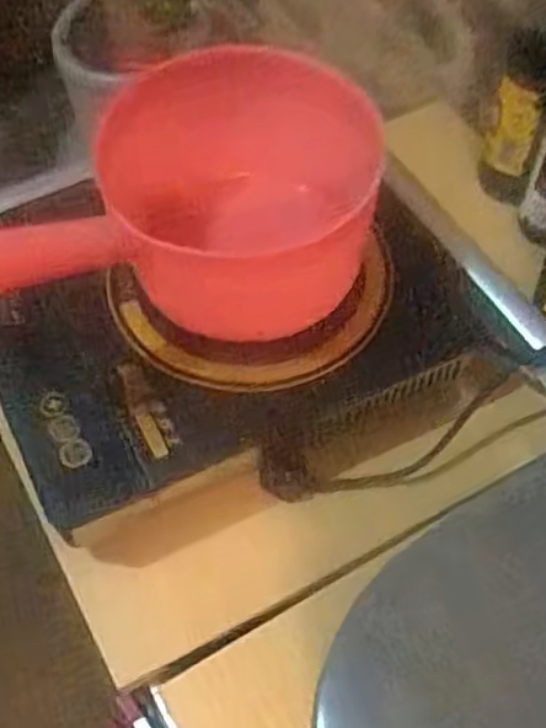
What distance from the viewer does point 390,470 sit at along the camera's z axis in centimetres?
62.5

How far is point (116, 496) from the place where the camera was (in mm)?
549

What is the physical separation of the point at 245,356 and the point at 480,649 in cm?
33.1

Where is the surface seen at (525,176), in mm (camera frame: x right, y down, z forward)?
(225, -166, 725)

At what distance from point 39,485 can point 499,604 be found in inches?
13.48

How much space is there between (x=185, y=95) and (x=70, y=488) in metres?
0.300

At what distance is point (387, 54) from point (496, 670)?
32.29 inches

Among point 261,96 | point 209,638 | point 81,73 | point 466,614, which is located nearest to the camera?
point 466,614

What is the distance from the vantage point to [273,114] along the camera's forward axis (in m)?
0.634

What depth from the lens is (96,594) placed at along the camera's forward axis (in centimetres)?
56.6

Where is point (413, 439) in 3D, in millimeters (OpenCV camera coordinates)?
(112, 60, 630)

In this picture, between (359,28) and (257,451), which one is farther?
(359,28)

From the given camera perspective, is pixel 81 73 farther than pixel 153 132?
Yes

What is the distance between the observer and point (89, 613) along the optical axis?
0.559 meters

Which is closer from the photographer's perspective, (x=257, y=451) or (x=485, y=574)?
(x=485, y=574)

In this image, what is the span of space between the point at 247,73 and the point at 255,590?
38.0 centimetres

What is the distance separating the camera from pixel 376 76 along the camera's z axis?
98.3 centimetres

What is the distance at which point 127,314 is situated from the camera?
599 millimetres

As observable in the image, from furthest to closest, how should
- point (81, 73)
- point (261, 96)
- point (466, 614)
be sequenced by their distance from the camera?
point (81, 73) → point (261, 96) → point (466, 614)

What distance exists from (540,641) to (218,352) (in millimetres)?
345

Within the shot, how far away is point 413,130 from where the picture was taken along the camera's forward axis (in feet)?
2.904

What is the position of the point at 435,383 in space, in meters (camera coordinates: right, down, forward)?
(0.127, 0.015, 0.621)

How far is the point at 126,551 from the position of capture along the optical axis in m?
0.590
